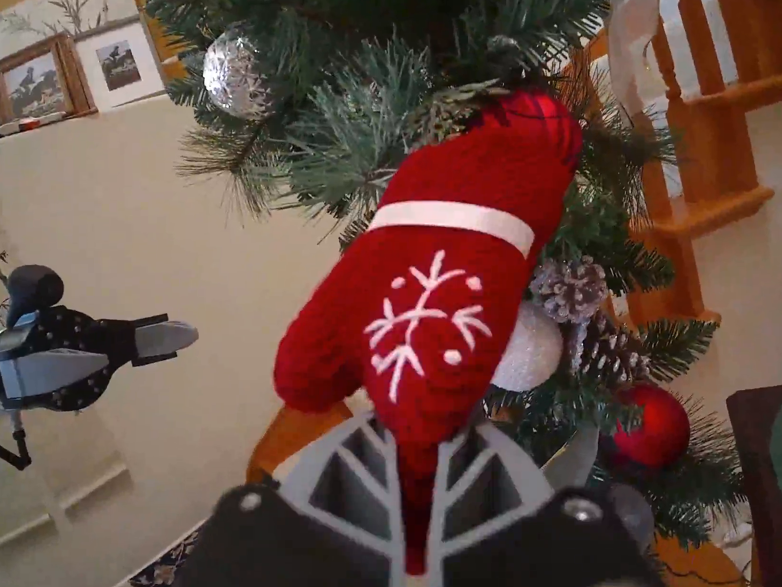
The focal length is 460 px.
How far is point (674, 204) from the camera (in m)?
0.879
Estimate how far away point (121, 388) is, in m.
1.366
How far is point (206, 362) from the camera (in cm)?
154.9
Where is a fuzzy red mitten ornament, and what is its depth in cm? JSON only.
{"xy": [411, 319], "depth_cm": 10.5}
